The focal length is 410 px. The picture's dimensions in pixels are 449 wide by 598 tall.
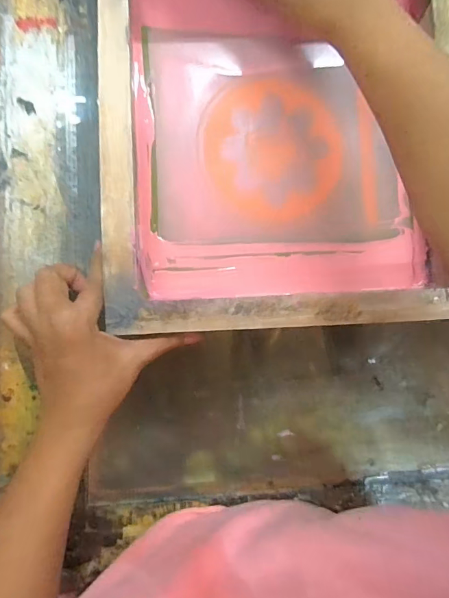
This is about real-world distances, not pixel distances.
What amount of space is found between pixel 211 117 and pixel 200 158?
0.144ft

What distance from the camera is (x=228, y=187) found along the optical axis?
41.0 centimetres

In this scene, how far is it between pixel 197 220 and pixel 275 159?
105 mm

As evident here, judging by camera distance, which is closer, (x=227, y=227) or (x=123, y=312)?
(x=123, y=312)

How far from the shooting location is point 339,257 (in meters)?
0.431

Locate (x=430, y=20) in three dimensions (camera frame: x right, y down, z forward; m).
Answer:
(0.207, -0.281, 0.396)

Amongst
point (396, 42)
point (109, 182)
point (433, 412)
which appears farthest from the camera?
point (433, 412)

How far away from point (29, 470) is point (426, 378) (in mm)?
384

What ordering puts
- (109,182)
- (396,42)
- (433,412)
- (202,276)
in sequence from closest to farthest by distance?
(396,42) → (109,182) → (202,276) → (433,412)

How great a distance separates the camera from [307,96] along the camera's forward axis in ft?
1.346

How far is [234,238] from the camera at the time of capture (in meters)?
0.413

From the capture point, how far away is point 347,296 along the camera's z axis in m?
0.390

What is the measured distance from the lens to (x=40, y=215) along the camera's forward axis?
38.0 centimetres

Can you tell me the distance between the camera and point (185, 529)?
363mm

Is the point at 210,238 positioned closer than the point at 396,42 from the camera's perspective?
No

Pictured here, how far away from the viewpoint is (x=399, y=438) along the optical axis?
17.46 inches

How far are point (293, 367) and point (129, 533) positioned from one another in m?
0.262

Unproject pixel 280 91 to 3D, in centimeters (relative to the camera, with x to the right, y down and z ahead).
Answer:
(5.8, -21.6, 40.8)

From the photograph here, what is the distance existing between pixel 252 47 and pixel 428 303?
31.1cm

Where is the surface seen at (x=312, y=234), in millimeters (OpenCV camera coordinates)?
(91, -70, 428)

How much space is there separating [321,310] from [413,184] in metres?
0.135

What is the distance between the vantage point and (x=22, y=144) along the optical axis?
37.6cm

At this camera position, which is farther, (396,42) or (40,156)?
(40,156)
